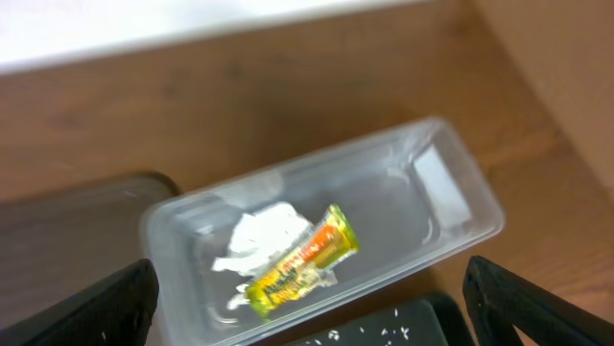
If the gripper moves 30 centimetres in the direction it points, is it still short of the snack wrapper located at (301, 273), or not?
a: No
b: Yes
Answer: a
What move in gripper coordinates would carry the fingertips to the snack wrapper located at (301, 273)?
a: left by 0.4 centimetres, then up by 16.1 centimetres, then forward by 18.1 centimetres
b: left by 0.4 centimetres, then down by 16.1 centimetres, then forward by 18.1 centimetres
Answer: b
